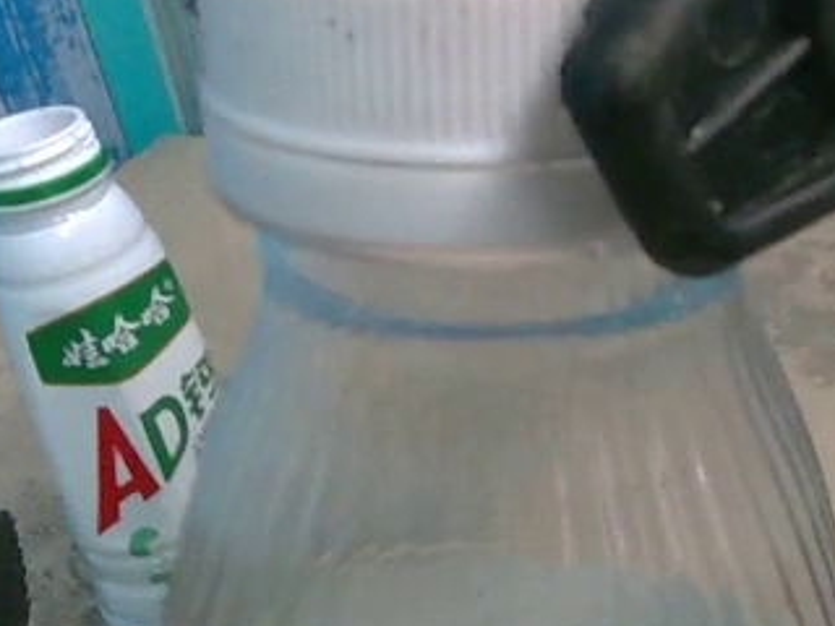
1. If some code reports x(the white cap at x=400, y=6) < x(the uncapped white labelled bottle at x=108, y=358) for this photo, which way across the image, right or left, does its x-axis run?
left
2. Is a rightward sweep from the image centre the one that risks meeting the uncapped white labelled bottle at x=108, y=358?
no
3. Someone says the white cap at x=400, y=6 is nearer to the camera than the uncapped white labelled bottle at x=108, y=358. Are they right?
yes
